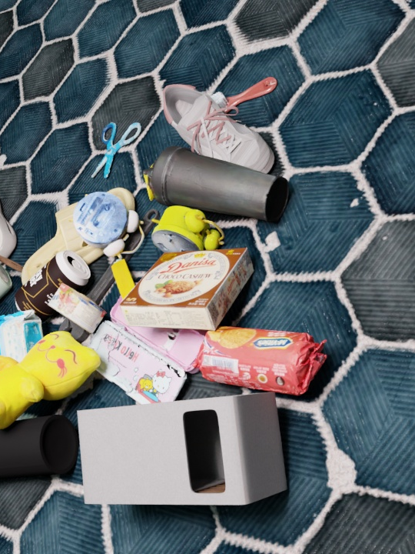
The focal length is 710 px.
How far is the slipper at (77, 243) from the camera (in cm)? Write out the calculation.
Opposite edges: (26, 261), (135, 208)
Real span parallel to the image plane ≈ 21.3 cm
Span in pixels = √((135 - 26)² + (261 - 208)²) = 121 px
Distance from the camera = focal length × real span / span in pixels = 710 × 21.3 / 121 = 125.0 cm
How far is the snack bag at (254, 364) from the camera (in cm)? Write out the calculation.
Opposite edges: (200, 350), (321, 367)
Real span parallel to the image plane ≈ 15.6 cm
Span in pixels = √((321 - 200)² + (367 - 350)²) = 122 px
Distance from the camera = focal length × real span / span in pixels = 710 × 15.6 / 122 = 90.8 cm
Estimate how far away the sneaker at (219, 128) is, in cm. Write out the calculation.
Opposite edges: (162, 89), (274, 89)
Real span parallel to the image plane ≈ 17.6 cm
Span in pixels = 274 - 162 = 112 px
Distance from the camera = focal length × real span / span in pixels = 710 × 17.6 / 112 = 111.6 cm
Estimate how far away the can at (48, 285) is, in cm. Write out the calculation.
Opposite edges: (20, 310), (79, 255)
Real span parallel to the image plane ≈ 13.8 cm
Span in pixels = √((79 - 20)² + (310 - 255)²) = 81 px
Distance from the camera = focal length × real span / span in pixels = 710 × 13.8 / 81 = 121.0 cm
